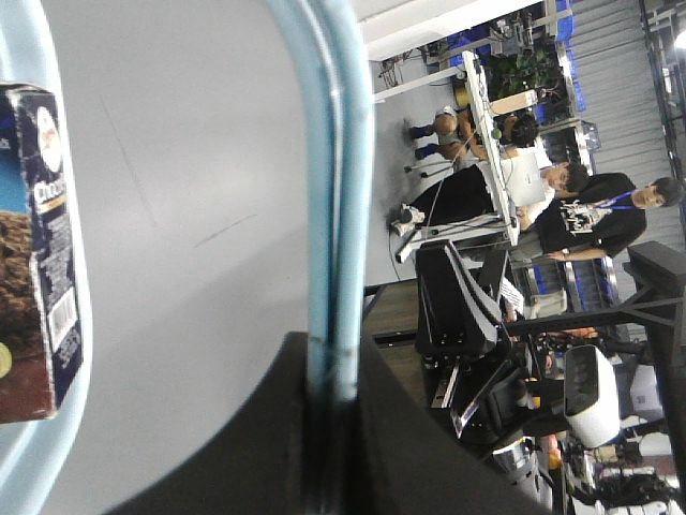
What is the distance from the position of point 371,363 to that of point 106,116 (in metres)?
1.494

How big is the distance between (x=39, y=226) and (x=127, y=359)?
1232mm

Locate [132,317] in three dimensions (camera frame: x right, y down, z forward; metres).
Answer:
(-0.504, 0.206, 1.360)

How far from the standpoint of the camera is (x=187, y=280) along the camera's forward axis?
1568 mm

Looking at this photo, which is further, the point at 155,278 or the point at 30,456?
the point at 155,278

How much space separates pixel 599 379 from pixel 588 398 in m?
0.016

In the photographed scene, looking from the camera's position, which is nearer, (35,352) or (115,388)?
(35,352)

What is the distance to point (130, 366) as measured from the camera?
4.336ft

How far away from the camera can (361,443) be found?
0.077m

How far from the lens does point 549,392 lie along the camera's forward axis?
1.169 feet

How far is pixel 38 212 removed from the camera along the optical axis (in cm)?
19.1

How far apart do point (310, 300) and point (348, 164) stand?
26 mm

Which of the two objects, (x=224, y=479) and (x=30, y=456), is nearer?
(x=224, y=479)

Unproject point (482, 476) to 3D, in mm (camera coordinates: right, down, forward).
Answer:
(19, 30, 66)

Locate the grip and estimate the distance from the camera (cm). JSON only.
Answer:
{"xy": [337, 258], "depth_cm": 9.3}

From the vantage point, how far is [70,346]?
21.7 cm

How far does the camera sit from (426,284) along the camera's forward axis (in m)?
0.367

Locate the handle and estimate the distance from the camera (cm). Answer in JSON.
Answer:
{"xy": [327, 161], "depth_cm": 8.8}

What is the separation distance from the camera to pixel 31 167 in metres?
0.185
